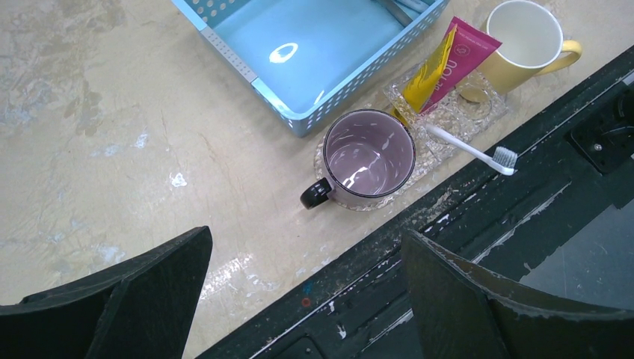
Pixel (373, 155) lies at roughly 15 inches from the camera.
Between pixel (528, 25) and pixel (470, 315), the lens is nearest to pixel (470, 315).
From the lens, pixel (471, 215) is about 15 inches away.
Looking through the camera, pixel (438, 61) is about 11 inches away.
As the crow flies, pixel (373, 155) to pixel (459, 193) is 5 inches.
The distance from the camera to pixel (398, 235) comes out to 15 inches.
Relative to the camera, pixel (459, 193) sits at a depth of 16 inches.
Straight-line distance, pixel (528, 25) to pixel (398, 235): 11 inches.
